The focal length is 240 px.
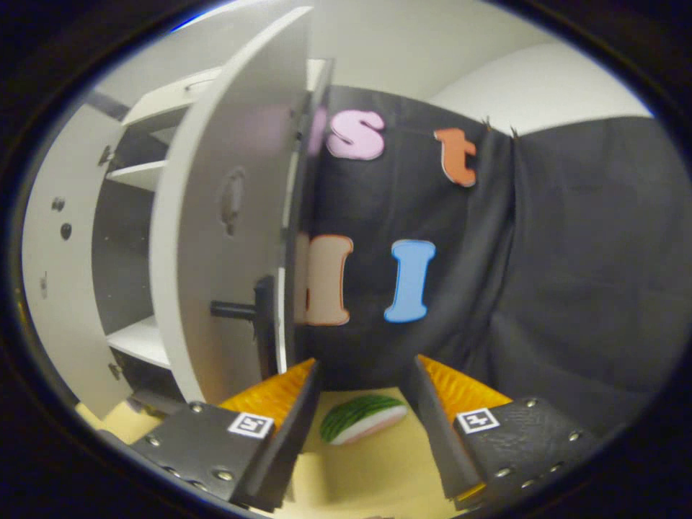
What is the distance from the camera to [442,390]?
8.9cm

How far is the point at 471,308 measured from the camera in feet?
2.54

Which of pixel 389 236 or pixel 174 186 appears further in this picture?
pixel 389 236

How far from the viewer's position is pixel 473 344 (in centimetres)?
81.2

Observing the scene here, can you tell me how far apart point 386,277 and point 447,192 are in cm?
40.7

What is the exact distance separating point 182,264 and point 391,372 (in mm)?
851

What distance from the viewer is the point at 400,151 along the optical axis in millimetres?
687

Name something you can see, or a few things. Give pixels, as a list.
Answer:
- black handle (238, 310)
- wooden tabletop (367, 479)

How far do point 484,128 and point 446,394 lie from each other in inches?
45.29

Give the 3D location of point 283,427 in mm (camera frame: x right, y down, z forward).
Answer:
(-27, 78, 68)

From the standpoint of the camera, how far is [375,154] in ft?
2.21

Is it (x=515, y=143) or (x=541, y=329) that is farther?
(x=515, y=143)

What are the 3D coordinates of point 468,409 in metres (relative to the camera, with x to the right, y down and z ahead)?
(0.050, 0.072, 0.067)

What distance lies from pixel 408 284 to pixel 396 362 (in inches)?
13.49

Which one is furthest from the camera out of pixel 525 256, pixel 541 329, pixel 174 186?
pixel 525 256

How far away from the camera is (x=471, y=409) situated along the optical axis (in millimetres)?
67

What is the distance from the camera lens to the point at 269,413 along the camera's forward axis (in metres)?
0.08

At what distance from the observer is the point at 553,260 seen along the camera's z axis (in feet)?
1.90
